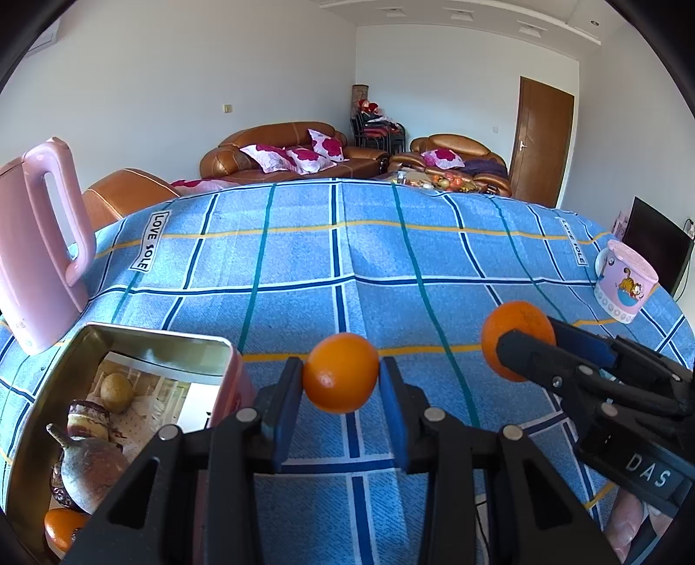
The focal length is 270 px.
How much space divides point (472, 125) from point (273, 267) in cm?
412.7

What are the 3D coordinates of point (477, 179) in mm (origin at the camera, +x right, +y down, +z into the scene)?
(1588, -1364, 2556)

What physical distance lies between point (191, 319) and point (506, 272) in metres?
0.333

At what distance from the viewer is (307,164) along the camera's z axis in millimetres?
2156

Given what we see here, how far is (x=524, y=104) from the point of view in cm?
232.1

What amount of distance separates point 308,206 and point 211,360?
0.689 feet

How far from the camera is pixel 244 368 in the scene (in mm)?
134

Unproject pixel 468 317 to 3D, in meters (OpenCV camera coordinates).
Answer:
(0.113, 0.018, 0.214)

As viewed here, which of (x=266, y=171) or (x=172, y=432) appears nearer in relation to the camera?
(x=172, y=432)

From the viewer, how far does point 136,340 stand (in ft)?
0.467

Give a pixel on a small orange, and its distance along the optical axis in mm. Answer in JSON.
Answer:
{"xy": [340, 377], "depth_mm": 106}

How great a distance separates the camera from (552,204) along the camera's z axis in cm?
292.2

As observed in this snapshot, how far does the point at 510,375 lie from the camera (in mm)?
113

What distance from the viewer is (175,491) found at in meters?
0.044

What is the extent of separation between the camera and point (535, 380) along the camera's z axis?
88mm

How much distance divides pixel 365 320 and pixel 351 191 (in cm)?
18.1

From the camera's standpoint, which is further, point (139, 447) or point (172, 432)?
point (139, 447)

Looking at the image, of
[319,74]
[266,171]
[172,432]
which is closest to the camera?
[172,432]
